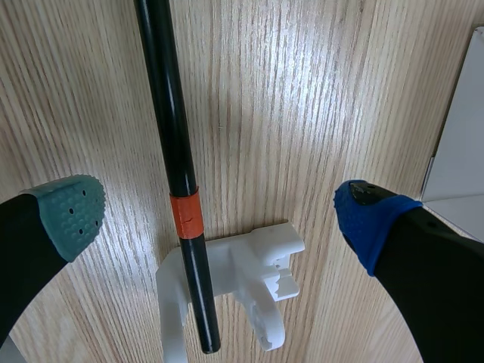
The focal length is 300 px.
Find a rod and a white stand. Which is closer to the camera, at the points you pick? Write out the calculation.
Rod: pixel (170, 136), depth: about 11.1 cm
White stand: pixel (235, 265), depth: about 16.6 cm
Depths: 11.1 < 16.6
Closer: rod
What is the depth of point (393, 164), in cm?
19.1
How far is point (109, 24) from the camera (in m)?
0.110
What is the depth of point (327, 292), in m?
0.239
